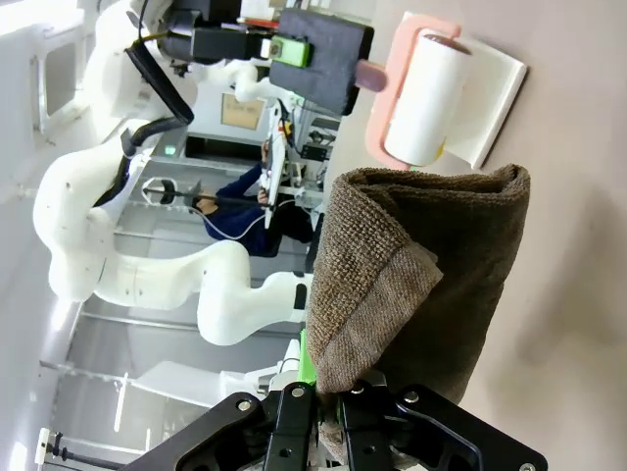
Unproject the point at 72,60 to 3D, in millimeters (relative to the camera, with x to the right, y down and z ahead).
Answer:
(-1879, -1416, 2071)

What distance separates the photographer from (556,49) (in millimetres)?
201

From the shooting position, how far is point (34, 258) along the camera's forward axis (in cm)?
211.8

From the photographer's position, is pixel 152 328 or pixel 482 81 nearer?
pixel 482 81

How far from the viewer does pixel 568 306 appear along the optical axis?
0.630 ft

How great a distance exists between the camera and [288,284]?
754 millimetres

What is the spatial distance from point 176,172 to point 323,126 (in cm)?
329.7

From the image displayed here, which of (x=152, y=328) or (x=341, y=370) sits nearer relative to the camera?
(x=341, y=370)

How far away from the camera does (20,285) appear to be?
1916 millimetres

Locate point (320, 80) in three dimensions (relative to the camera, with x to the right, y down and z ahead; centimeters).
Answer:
(0.7, -14.4, 29.9)

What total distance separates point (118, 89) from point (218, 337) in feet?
1.546

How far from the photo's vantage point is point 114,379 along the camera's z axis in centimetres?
269.7

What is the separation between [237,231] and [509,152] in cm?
233.0

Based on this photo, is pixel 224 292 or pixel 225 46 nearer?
pixel 225 46

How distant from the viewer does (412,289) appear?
10.0 cm

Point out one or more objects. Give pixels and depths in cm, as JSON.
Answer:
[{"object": "cloth", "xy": [421, 285], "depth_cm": 10.0}, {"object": "lint roller", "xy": [426, 98], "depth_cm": 25.3}]

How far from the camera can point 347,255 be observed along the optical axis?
10.7 centimetres

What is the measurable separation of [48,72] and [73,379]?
2539 mm
